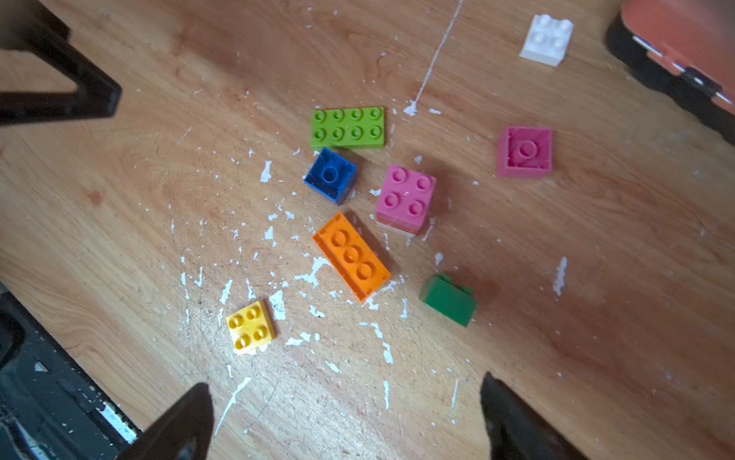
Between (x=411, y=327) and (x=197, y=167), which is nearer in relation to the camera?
(x=411, y=327)

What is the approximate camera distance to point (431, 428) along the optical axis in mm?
224

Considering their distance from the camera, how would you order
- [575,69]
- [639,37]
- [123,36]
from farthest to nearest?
[123,36] → [575,69] → [639,37]

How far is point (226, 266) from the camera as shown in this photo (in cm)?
25.1

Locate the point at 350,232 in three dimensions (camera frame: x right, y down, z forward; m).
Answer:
(-0.015, 0.001, 0.240)

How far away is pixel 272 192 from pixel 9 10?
6.81 inches

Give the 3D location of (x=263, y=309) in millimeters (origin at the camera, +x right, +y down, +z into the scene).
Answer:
(-87, 61, 236)

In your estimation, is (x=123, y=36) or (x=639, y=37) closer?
(x=639, y=37)

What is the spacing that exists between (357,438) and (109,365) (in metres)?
0.22

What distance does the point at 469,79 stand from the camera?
0.870 feet

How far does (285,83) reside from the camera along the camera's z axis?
0.28 meters

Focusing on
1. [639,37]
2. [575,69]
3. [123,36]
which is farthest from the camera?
[123,36]

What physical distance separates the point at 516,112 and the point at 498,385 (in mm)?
233

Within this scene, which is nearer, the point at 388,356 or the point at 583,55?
the point at 388,356

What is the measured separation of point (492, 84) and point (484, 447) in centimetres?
27.1

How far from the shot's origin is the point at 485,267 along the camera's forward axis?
0.788ft

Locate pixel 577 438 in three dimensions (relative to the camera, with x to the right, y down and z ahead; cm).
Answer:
(14.8, 13.8, 21.9)

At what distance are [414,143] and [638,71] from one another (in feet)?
0.59

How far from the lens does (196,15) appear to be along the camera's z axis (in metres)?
0.29

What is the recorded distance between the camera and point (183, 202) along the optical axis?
10.33 inches

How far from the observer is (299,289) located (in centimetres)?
24.5

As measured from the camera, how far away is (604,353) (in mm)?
227

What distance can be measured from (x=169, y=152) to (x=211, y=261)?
111mm
